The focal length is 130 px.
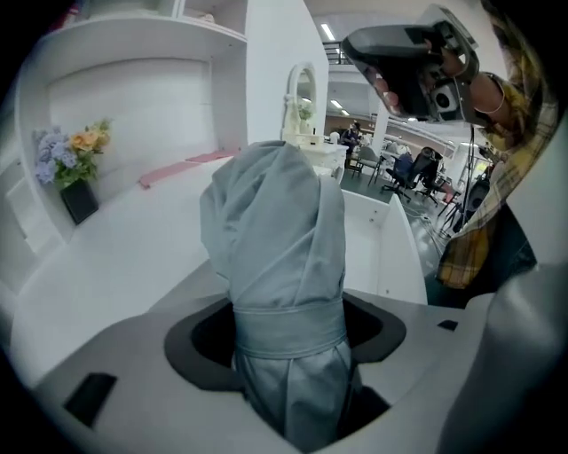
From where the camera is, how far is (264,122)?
80.8 centimetres

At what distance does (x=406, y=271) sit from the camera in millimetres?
142

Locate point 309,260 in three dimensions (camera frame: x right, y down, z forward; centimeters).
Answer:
(1.4, 2.0, 7.4)

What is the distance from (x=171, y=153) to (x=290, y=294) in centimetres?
69.4

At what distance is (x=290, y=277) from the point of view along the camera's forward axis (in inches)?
2.78

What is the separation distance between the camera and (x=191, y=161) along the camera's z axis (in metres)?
0.454

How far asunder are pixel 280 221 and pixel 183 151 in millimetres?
683

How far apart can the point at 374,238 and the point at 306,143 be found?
3.536 feet

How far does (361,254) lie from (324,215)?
0.274m

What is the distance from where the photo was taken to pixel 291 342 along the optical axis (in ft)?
0.209

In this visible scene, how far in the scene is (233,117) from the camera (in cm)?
47.0

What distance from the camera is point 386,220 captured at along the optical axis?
335 millimetres

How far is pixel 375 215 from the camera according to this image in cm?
36.5

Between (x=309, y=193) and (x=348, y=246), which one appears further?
(x=348, y=246)

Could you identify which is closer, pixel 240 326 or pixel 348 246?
pixel 240 326

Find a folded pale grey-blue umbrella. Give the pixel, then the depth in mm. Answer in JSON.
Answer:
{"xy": [277, 265], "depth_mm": 73}

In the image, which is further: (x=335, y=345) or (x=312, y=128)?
(x=312, y=128)

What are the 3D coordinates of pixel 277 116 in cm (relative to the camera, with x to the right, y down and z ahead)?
(-5.5, -86.4, 88.3)
